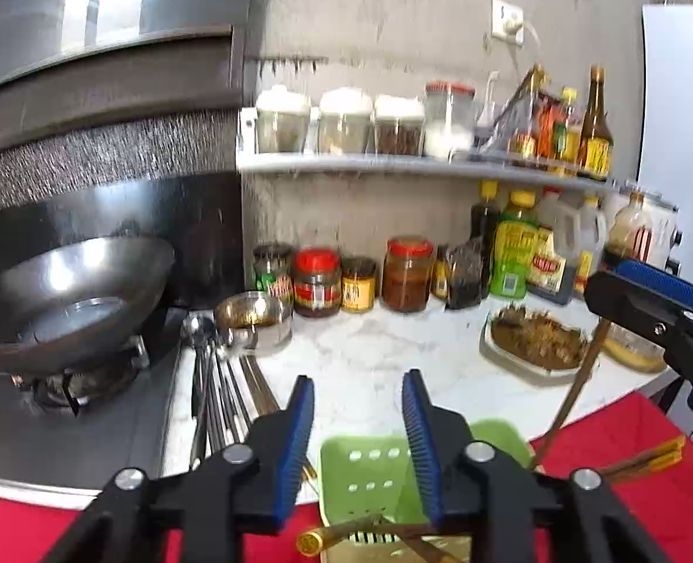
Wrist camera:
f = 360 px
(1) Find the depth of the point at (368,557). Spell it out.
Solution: seventeen centimetres
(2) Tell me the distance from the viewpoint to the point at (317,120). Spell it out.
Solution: fifty-four centimetres
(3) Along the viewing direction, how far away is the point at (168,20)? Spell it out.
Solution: forty centimetres
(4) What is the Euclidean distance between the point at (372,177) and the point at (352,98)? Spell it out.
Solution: nineteen centimetres
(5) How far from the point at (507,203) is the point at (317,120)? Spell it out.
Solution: forty-four centimetres
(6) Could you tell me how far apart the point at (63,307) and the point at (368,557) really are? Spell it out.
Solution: fifty-eight centimetres
